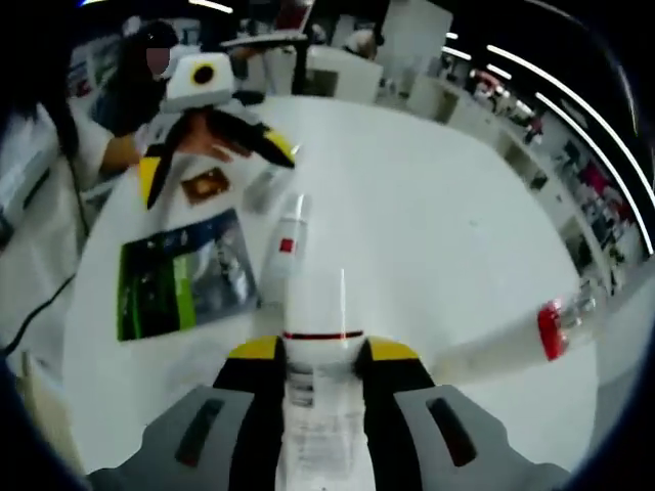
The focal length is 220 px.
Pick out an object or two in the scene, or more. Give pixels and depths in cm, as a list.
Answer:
- white tube [312,307]: 10.1 cm

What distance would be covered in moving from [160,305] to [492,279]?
0.414 m

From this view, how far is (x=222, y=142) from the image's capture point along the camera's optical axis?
23.1cm

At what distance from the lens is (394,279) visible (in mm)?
223

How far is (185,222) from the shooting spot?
0.713 feet

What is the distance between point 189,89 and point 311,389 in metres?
0.279

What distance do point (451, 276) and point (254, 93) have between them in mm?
595

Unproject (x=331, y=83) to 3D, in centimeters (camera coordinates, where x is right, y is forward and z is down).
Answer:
(5.0, 159.6, -147.7)

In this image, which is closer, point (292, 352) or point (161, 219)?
point (292, 352)

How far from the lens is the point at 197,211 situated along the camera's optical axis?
0.230 metres

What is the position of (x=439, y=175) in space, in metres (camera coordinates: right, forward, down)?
(0.227, 0.376, -0.137)

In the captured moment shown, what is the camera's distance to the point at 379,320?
0.194 m

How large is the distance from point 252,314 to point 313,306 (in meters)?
0.099

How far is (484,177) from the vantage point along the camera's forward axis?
0.443m

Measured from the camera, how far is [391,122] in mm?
503

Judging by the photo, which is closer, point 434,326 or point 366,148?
point 434,326

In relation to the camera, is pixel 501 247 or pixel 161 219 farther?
pixel 501 247

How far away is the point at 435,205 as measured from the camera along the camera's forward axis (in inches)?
12.37
